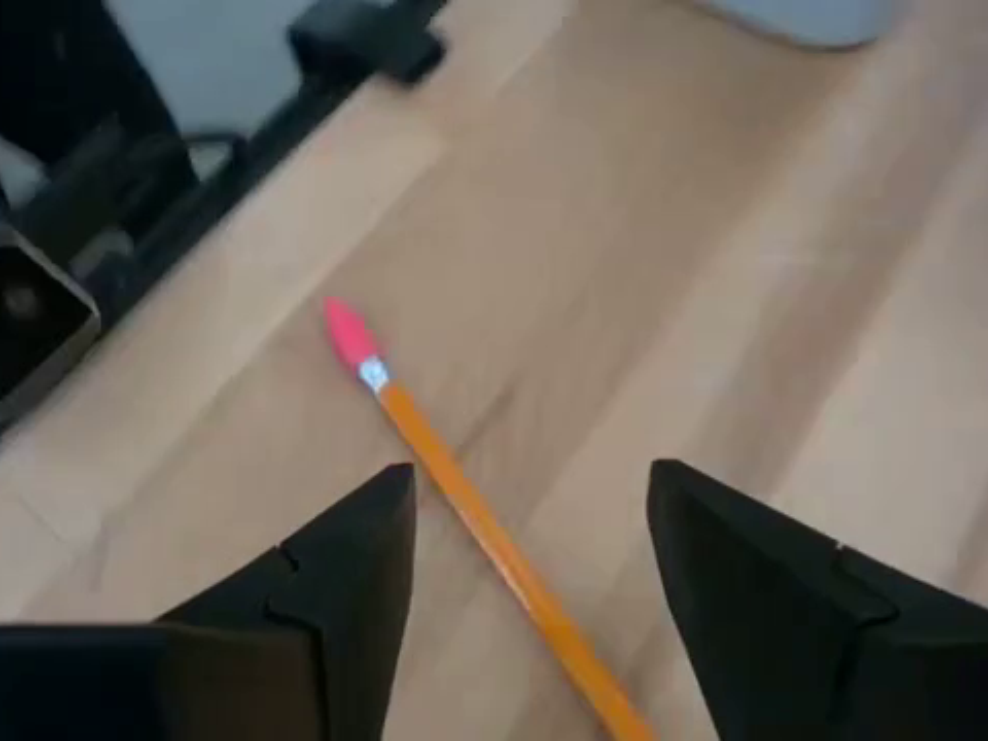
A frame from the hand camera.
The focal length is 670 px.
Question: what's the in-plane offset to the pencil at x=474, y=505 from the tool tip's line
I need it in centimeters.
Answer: left: 0.9, down: 3.3

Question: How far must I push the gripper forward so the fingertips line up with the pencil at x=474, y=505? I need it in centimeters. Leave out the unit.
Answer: 4.9

